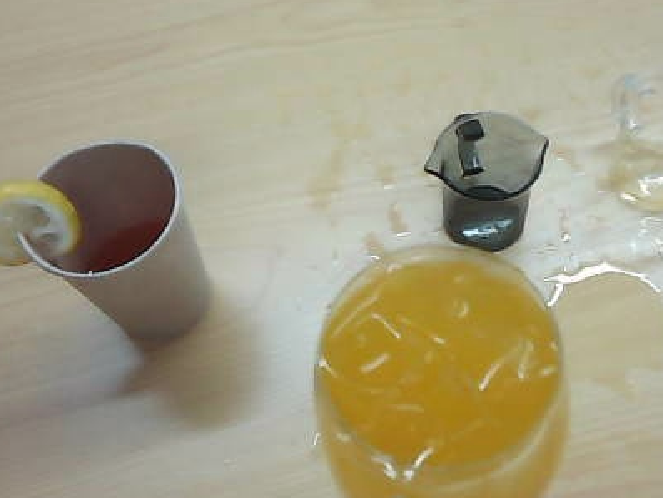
I want to know how far point (97, 388) is from the camera.
From where the picture was taken, point (97, 388) is about 42.4 cm away.
From where this photo was taken, how far away is point (199, 370)?
In this image, the depth of point (199, 370) is roughly 42.1 cm.
What's farther from the viewpoint: point (309, 482) or point (169, 131)?
In this photo, of point (309, 482) and point (169, 131), the more distant one is point (169, 131).
How distant is point (374, 325) from point (97, 388)?
A string stretched from point (97, 388) to point (374, 325) would measure 26.3 cm.
i need the depth for point (374, 325)
Looking through the camera, point (374, 325) is about 20.5 cm away.
Give me the depth of point (608, 89).
Along the camera's viewing axis, point (608, 89) is 48.8 cm out.
How much distance separates the camera from point (481, 194)?
The distance between the lens and point (481, 194) is 38.5 cm.
So how far is point (169, 131) from point (608, 89)?
Between point (169, 131) and point (608, 89), the distance is 29.1 cm.
